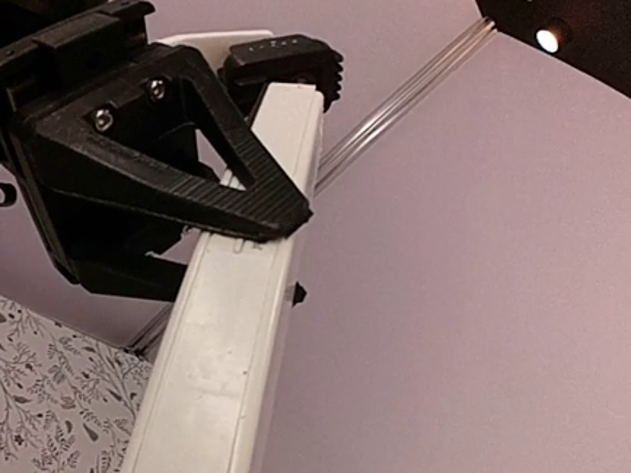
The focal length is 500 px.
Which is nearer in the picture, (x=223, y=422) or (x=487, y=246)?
(x=223, y=422)

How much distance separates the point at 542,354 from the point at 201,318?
1.919 ft

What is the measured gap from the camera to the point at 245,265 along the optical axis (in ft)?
0.385

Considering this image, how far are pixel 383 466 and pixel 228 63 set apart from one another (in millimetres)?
580

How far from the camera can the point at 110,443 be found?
63.5 cm

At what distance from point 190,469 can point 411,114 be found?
2.878ft

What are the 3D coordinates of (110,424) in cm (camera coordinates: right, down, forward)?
(-30.9, 28.2, 66.8)

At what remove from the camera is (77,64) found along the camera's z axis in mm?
135

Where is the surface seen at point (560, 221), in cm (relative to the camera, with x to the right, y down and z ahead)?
(34.9, -2.5, 65.2)

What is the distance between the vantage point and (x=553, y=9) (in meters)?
2.572

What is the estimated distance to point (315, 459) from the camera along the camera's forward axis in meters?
0.667

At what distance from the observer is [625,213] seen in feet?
1.978

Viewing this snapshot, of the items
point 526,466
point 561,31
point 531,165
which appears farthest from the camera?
point 561,31

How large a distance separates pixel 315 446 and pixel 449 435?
0.200 m

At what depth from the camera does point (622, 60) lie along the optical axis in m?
2.364

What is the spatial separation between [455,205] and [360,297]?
20.6cm

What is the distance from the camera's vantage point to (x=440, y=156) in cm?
81.5

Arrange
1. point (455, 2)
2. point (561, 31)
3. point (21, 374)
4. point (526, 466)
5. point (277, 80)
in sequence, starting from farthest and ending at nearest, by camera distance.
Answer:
point (561, 31), point (455, 2), point (21, 374), point (526, 466), point (277, 80)

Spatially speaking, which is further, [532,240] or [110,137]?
[532,240]

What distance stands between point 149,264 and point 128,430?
654 mm

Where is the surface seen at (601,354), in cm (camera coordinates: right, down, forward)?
(35.9, 14.0, 54.0)

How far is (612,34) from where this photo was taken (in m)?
2.334

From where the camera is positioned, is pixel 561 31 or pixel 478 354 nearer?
pixel 478 354
